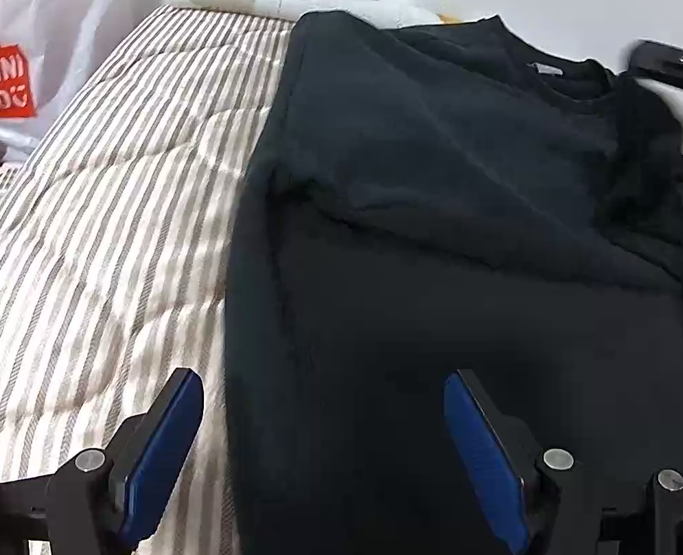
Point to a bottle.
No bottle visible
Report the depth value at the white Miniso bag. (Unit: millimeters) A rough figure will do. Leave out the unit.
241
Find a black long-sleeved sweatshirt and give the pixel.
column 467, row 214
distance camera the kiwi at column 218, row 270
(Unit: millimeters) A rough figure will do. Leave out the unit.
No kiwi visible
